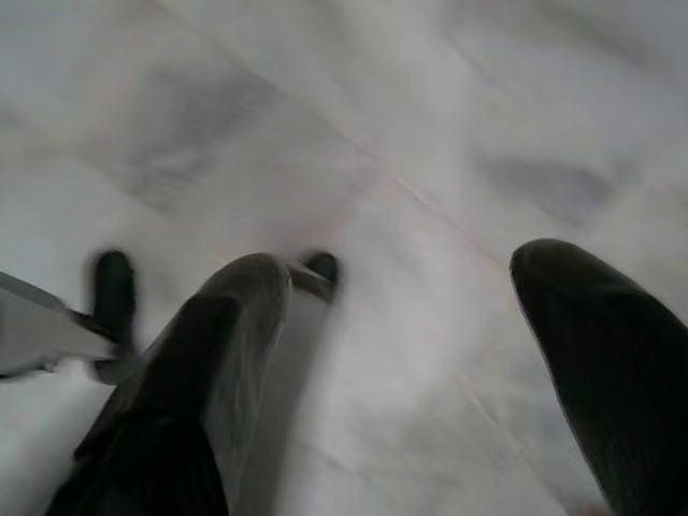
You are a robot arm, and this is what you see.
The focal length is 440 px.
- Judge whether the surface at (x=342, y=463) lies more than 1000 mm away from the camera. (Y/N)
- N.
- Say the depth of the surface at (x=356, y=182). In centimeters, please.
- Roughly 63.3 cm from the viewpoint.
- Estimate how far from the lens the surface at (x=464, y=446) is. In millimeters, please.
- Maybe 666 mm.
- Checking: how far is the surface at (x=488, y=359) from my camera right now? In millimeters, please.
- About 643 mm from the camera.
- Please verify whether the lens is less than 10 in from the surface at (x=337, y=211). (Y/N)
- N.
